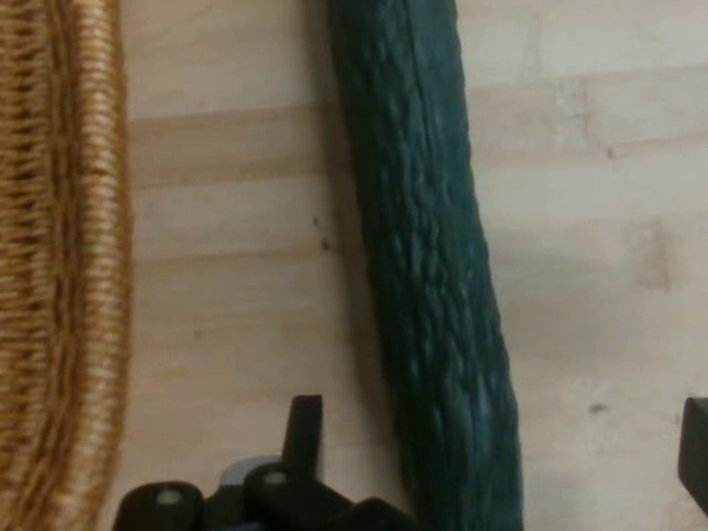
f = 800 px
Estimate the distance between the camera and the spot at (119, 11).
207mm.
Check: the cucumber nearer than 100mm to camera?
No.
